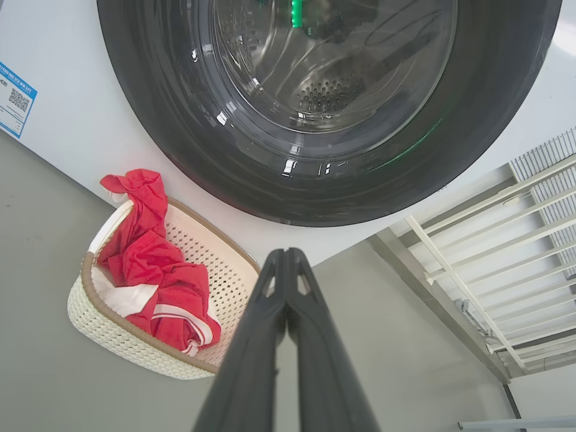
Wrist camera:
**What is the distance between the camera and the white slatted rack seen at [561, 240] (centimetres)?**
Approx. 168.3 centimetres.

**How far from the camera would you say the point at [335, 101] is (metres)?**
Approx. 0.428 metres.

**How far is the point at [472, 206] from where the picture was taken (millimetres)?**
Approx. 1631 millimetres.

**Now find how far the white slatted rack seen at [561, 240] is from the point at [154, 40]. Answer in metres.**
Approx. 2.264 metres.

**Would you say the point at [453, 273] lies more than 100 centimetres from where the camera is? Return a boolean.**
True

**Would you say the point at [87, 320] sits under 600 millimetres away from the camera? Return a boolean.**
True

